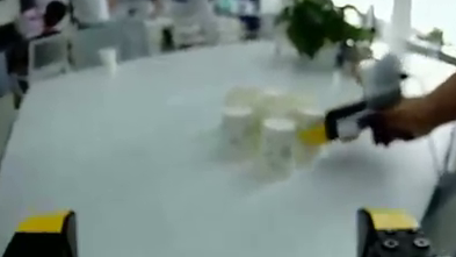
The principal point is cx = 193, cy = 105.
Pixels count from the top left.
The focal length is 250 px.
Along the camera axes (x right, y up, z forward), how far is the potted plant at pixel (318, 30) from the camera in each direction? Give signed values in cm. [39.6, 28.3, 81.6]
